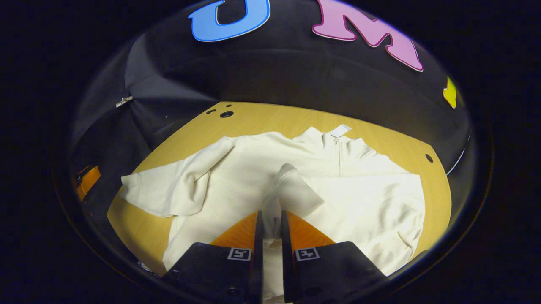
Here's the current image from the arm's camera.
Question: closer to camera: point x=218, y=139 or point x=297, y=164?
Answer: point x=297, y=164

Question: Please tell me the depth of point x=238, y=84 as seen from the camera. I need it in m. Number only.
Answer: 0.490

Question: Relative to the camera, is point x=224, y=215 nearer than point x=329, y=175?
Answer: yes

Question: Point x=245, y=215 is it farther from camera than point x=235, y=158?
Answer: no

